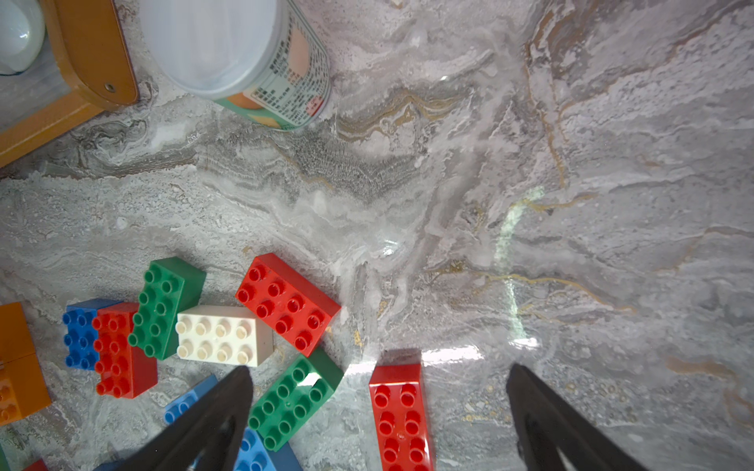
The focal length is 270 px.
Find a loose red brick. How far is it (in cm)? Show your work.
Location: (403, 415)
Edges: (375, 422), (426, 416)
Span in pixels = sqrt((426 - 375)**2 + (422 - 416)**2) = 51 px
Real span ~ 3.1 cm
Depth = focal length * real span / span in pixels = 270 * 3.1 / 51 = 16.4 cm
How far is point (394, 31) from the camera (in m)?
0.167
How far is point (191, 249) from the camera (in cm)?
20.8
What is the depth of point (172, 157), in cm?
20.6
